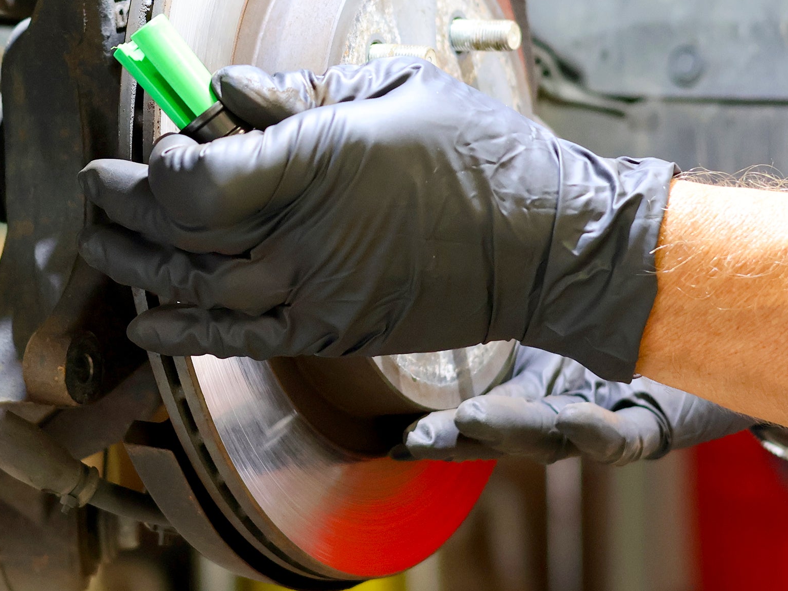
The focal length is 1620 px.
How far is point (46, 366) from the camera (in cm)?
58.4
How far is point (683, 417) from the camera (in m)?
0.722
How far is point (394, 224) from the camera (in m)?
0.548
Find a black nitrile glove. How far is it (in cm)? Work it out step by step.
Position in the image: (382, 225)
Opposite edges: (84, 189), (656, 238)
Size in the image = √((656 − 84)² + (238 − 189)²) = 574 px
True size ≈ 19.7 cm
Depth = focal length × true size ÷ size in the image = 1620 × 19.7 ÷ 574 = 55.6 cm
